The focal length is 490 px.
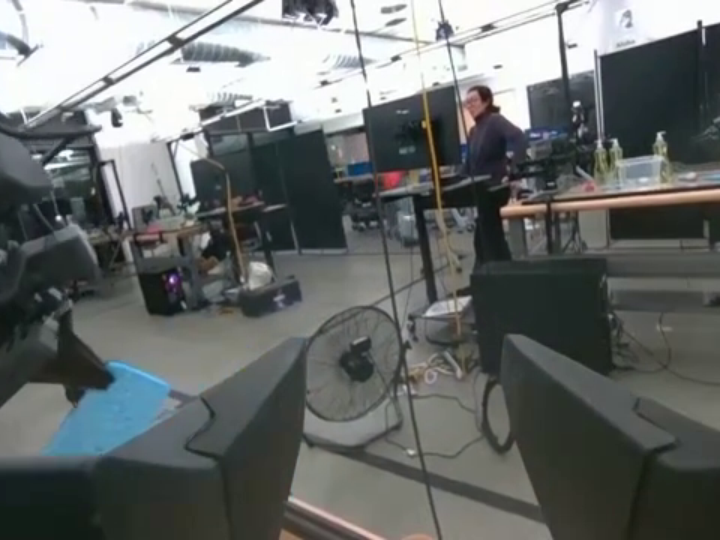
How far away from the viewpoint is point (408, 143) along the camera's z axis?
268.1cm

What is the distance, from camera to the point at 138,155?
5.273m

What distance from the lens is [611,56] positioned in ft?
11.919

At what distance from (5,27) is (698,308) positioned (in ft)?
18.638

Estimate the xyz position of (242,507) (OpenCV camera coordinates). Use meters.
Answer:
(-0.016, 0.031, 0.064)

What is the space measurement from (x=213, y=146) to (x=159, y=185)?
0.736 meters

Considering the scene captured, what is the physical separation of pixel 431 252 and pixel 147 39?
11.354 ft

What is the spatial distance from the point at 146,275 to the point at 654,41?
4.790 m

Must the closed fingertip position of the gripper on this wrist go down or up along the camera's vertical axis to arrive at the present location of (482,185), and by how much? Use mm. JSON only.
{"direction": "up", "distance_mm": 502}

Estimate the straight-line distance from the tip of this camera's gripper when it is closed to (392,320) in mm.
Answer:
2080

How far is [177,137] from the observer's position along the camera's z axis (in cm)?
533.4

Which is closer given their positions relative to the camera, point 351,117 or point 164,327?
point 164,327

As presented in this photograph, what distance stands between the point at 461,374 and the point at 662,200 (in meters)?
1.241

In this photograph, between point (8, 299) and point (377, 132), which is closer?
point (8, 299)

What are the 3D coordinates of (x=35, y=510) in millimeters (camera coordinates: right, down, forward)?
(-24, 18, 35)

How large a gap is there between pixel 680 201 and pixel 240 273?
3.706 metres

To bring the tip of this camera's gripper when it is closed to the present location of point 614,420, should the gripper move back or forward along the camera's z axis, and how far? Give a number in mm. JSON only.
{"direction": "back", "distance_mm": 42}

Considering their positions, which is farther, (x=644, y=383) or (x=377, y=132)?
(x=377, y=132)

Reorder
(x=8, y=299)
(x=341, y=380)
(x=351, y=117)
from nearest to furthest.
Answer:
1. (x=8, y=299)
2. (x=341, y=380)
3. (x=351, y=117)

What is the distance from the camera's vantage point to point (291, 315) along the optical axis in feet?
13.708

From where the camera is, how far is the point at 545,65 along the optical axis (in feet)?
15.348

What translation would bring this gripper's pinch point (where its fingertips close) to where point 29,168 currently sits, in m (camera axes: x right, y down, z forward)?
(-0.249, -0.092, 0.240)

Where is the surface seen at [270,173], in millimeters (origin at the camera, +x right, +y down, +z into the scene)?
(-999, -1083, 5464)

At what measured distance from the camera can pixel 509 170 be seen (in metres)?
2.945

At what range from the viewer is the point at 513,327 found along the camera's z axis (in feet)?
7.628

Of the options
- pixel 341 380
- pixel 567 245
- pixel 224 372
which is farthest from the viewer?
pixel 224 372

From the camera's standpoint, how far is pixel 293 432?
9.0 cm
